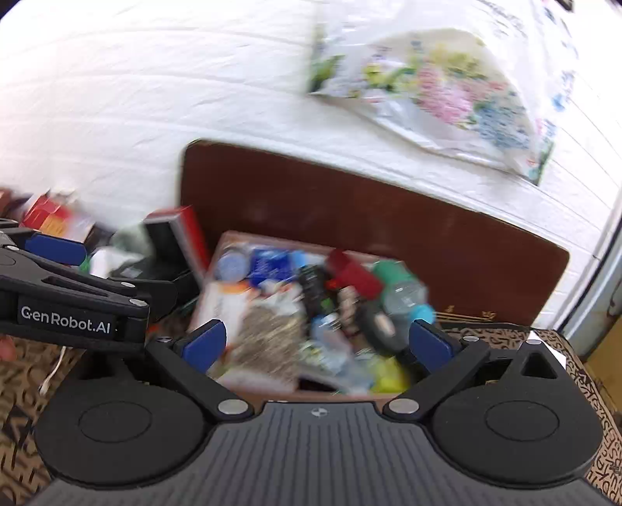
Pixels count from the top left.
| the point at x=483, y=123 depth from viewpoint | 37.1 cm |
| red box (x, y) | x=350, y=273 |
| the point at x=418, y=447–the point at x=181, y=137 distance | 46.8 cm |
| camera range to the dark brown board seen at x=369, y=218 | 45.8 cm |
